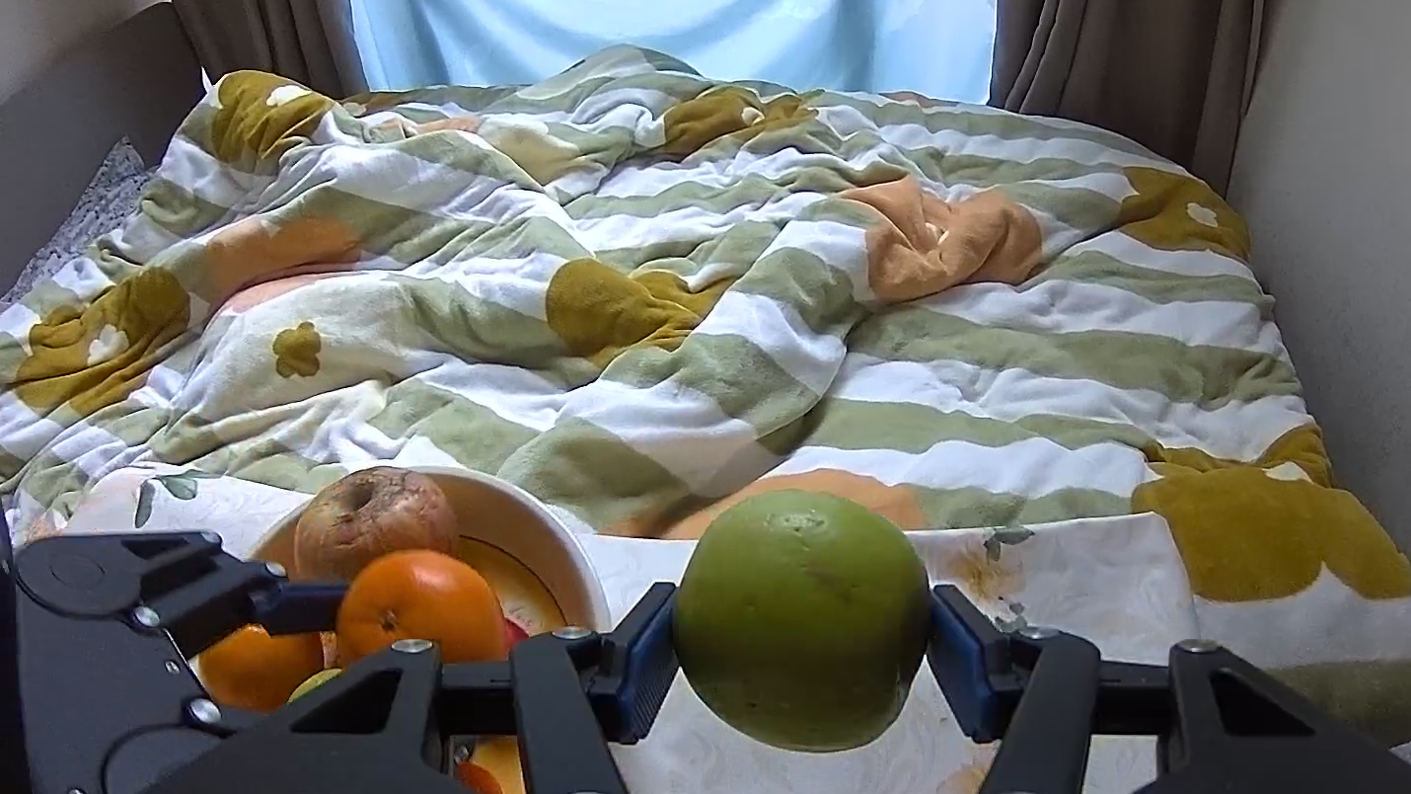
To get the small orange at 430,595 out of the picture by the shortest sideways route, do I slide it left or right?
left

Suppose I rotate this shot 90° counterclockwise to make it portrait. Will the green fruit at 802,603 sit higher or lower in the frame than the small orange at 430,595?
higher

